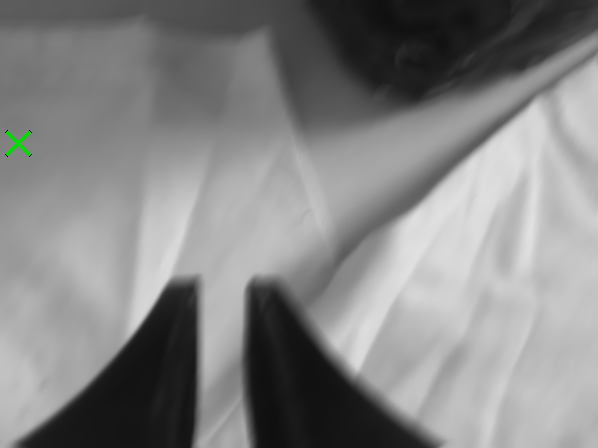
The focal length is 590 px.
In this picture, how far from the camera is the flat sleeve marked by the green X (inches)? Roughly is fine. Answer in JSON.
{"result_in": 8}

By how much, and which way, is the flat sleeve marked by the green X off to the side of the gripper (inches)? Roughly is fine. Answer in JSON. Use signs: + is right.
{"right_in": -3}

